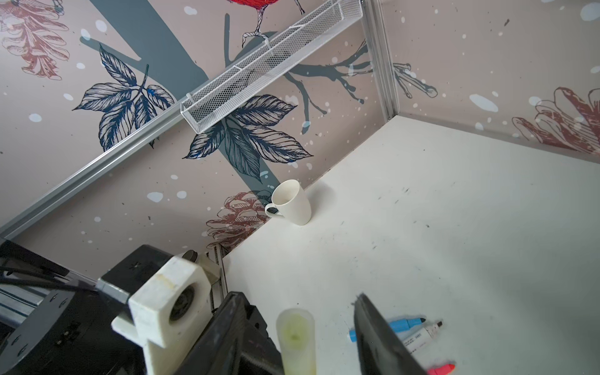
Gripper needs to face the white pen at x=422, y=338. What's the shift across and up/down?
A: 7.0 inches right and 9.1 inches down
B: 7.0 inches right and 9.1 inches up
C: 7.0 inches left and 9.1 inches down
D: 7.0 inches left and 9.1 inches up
A
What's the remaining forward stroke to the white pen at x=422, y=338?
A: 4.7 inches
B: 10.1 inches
A
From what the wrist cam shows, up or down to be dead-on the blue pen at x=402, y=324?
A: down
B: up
A
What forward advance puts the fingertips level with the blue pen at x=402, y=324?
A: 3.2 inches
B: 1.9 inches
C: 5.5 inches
C
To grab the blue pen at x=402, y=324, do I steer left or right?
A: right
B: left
A
